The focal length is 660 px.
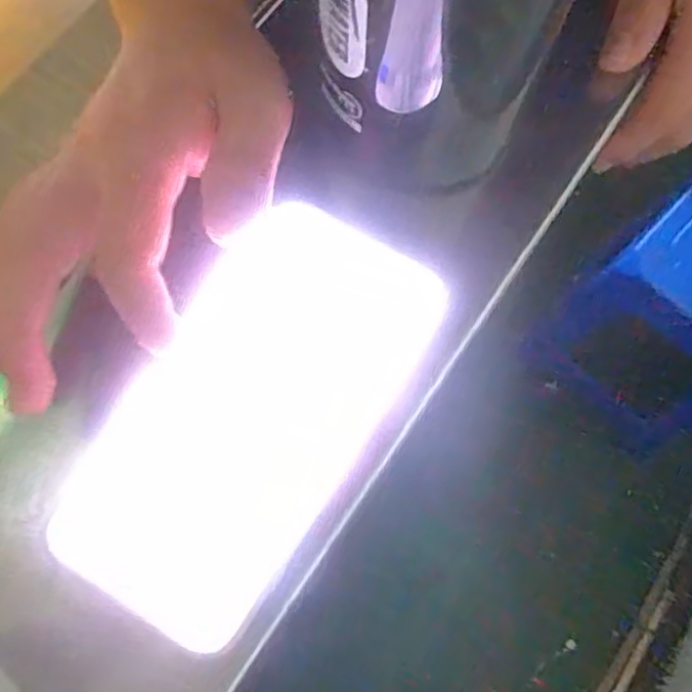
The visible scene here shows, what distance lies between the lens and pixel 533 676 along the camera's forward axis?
1257mm

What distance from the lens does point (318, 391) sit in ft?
0.863

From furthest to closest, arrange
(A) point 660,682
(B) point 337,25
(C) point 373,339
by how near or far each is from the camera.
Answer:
(A) point 660,682, (C) point 373,339, (B) point 337,25

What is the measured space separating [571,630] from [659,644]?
15.6 centimetres

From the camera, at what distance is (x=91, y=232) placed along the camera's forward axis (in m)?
0.219

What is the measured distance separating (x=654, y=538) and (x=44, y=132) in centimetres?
133.1

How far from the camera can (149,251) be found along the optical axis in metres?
0.220

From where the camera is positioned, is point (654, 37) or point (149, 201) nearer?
point (149, 201)

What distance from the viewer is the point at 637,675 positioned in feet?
3.917

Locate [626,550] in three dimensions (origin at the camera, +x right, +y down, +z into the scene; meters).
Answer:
(0.563, 0.409, 1.313)

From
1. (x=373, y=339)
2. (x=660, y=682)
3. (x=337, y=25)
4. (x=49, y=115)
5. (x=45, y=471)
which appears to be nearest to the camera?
(x=337, y=25)

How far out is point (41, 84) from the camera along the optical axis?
13.05 inches

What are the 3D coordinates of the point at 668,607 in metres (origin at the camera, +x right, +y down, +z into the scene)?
(0.608, 0.492, 1.234)

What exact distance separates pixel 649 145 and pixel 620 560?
118.0 cm

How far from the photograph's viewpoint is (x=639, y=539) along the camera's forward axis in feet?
4.315

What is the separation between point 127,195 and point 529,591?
132.5 centimetres

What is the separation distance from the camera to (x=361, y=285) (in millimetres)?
279

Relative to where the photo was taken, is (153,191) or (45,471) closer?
(153,191)

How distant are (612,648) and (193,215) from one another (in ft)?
4.305

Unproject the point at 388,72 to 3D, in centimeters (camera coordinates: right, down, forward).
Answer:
(1.5, -10.0, 23.9)

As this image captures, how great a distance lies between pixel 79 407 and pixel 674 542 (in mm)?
1331

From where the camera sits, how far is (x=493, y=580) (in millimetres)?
1360

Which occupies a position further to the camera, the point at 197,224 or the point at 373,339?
the point at 373,339
